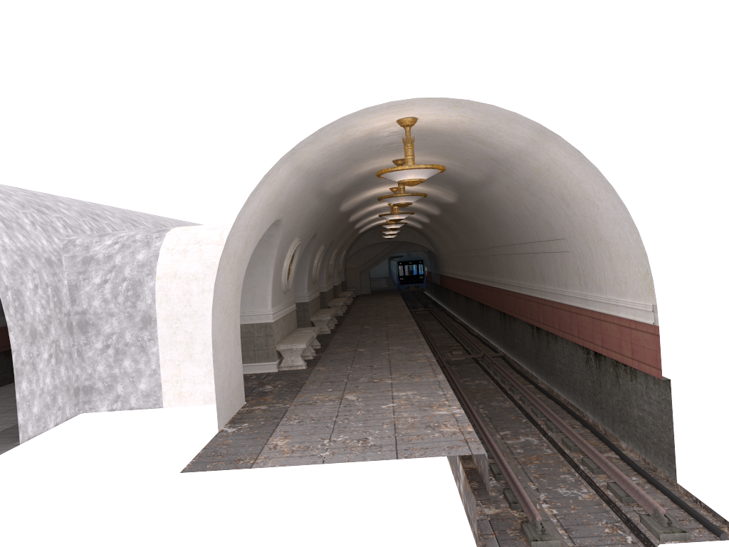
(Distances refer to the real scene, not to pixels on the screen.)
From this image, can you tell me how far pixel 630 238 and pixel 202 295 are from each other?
6163 millimetres

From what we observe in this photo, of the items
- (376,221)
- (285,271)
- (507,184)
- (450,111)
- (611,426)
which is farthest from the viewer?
(376,221)

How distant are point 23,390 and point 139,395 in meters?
1.81

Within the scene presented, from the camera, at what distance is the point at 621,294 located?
898 cm

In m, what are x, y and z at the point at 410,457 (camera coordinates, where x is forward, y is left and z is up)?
(6.44, -0.47, -1.88)

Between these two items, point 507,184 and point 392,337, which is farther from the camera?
point 392,337

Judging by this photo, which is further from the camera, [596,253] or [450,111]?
[596,253]

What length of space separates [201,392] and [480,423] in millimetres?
4554

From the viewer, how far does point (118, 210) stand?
15323 millimetres

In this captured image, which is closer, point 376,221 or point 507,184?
point 507,184

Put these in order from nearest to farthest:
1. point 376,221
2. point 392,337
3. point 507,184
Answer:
point 507,184 → point 392,337 → point 376,221

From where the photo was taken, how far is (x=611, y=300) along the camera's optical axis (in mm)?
9324

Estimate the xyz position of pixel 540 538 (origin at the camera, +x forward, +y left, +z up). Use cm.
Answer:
(649, -181, -273)

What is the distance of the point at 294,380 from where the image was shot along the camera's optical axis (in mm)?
11240

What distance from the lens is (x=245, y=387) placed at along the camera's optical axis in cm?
1089

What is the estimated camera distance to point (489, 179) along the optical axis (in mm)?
12476

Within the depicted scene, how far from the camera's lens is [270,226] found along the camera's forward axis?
11358 mm

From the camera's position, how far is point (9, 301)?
823 cm

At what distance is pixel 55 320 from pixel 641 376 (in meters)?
8.40

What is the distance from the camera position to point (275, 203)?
9.64 metres

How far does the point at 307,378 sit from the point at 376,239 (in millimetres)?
25776

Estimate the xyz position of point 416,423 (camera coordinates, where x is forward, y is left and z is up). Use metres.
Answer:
(7.75, -0.63, -1.84)

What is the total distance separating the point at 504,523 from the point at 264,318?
6613mm
